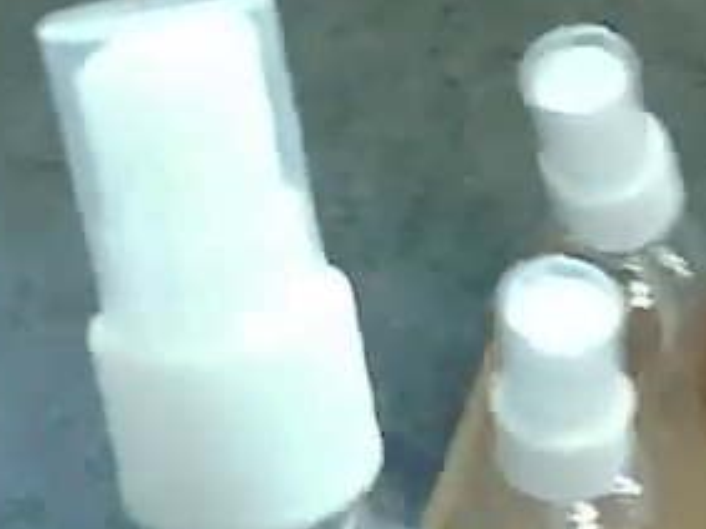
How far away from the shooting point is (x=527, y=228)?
0.358 meters

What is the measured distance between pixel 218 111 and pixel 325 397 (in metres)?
0.030

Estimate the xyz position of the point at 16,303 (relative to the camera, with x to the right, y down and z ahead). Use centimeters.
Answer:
(-11.2, 1.3, 37.5)

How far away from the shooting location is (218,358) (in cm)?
10.7

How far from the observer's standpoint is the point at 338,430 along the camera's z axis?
0.113m

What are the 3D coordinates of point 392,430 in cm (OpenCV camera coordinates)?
(1.2, 4.8, 32.0)

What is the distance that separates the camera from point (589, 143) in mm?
190

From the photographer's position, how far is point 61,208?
40.0 centimetres

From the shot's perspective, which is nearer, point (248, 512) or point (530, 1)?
point (248, 512)

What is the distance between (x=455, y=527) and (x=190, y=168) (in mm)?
175

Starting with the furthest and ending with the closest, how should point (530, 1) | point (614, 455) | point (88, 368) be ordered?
1. point (530, 1)
2. point (88, 368)
3. point (614, 455)

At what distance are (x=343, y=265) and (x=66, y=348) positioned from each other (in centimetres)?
9.3

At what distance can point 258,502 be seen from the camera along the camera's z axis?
0.111 metres

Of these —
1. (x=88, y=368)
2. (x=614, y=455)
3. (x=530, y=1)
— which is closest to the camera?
(x=614, y=455)

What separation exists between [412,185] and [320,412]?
27.1cm

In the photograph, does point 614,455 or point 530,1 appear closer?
point 614,455

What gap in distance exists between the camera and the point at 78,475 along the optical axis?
32.8 centimetres

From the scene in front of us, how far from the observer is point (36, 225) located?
1.301 ft

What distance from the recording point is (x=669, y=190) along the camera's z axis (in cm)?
20.5

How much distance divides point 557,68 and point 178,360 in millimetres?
102

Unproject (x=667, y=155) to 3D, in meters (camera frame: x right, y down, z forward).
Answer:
(0.056, -0.019, 0.203)

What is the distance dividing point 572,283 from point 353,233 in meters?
0.207
